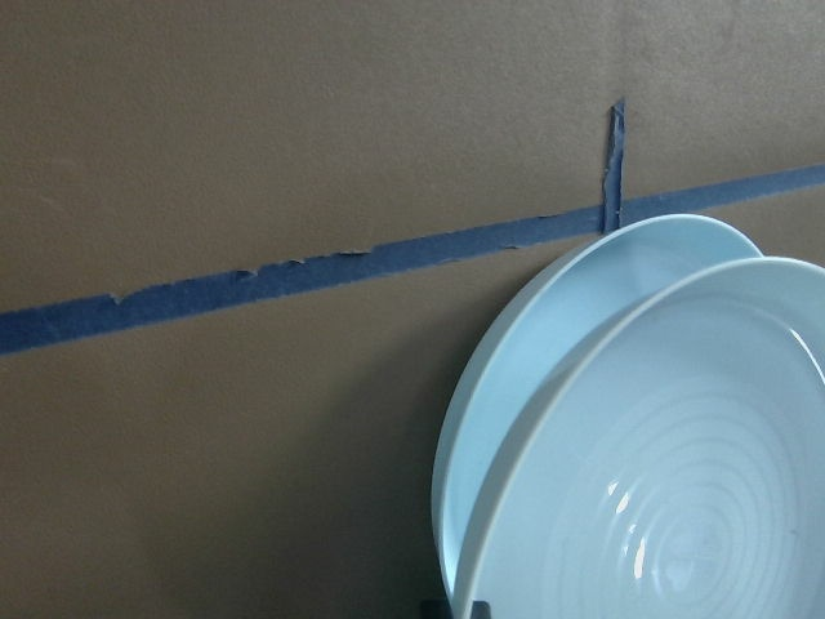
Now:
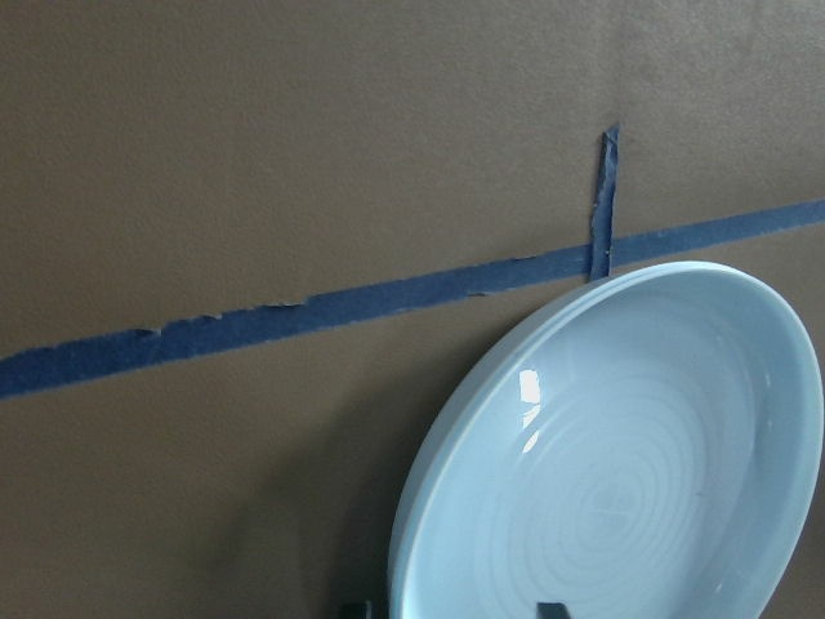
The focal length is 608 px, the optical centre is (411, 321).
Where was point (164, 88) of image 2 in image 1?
[261, 64]
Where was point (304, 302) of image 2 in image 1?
[370, 251]
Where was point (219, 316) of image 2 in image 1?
[303, 261]
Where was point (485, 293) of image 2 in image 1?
[517, 246]
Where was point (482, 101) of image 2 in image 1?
[513, 77]
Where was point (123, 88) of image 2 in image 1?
[229, 64]
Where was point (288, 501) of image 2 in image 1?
[356, 428]
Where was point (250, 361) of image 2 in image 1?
[326, 302]
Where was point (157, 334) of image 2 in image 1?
[254, 275]
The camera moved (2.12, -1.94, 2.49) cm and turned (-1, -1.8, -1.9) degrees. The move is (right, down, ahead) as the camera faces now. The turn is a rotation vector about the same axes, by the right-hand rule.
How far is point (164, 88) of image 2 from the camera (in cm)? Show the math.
In image 1: (261, 64)
Lens distortion: small
Corrected for the turn = (261, 64) rotated by (1, 1.8, 1.9) degrees = (289, 49)
Disparity in x = 289 - 164 = 125 px
Pixels from centre = 289 - 411 = -122 px
Depth = (focal length · move right - pixels from centre · move ahead) / disparity = (608 · 2.12 - (-122) · 2.49) / 125 = (1288.96 - (-303.78)) / 125 = 1592.74 / 125 = 12.7 cm
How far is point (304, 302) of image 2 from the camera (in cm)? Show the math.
In image 1: (370, 251)
Lens distortion: small
Corrected for the turn = (370, 251) rotated by (1, 1.8, 1.9) degrees = (392, 239)
Disparity in x = 392 - 304 = 88 px
Pixels from centre = 392 - 411 = -19 px
Depth = (focal length · move right - pixels from centre · move ahead) / disparity = (608 · 2.12 - (-19) · 2.49) / 88 = (1288.96 - (-47.31)) / 88 = 1336.27 / 88 = 15.2 cm
